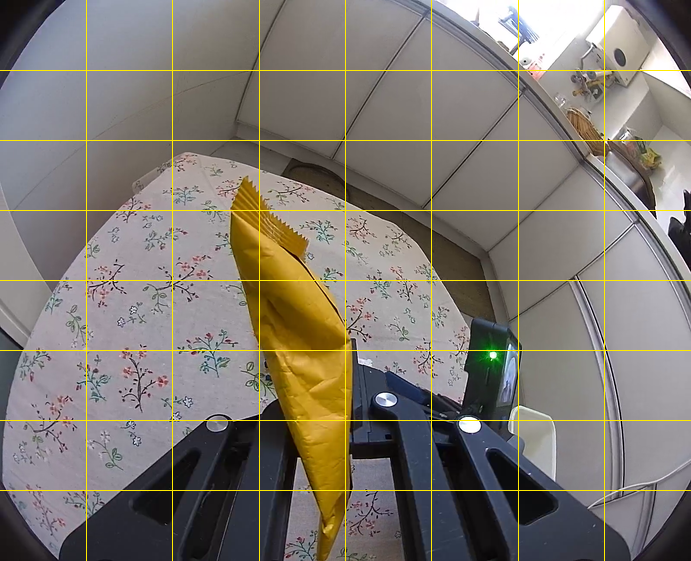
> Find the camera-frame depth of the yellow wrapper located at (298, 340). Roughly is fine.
67 millimeters.
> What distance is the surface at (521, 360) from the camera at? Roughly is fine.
736 millimeters.
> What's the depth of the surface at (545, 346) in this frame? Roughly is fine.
663 millimeters.
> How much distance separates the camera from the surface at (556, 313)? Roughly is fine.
664 millimeters.
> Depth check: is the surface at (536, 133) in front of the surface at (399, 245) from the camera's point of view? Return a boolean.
False
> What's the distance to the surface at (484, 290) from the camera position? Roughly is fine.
1046 millimeters.
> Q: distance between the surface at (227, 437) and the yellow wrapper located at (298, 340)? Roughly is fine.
36 millimeters.
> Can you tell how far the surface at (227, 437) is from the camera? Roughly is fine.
60 millimeters.
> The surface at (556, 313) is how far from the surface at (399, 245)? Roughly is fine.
658 millimeters.
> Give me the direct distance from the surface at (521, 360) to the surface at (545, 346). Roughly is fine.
103 millimeters.
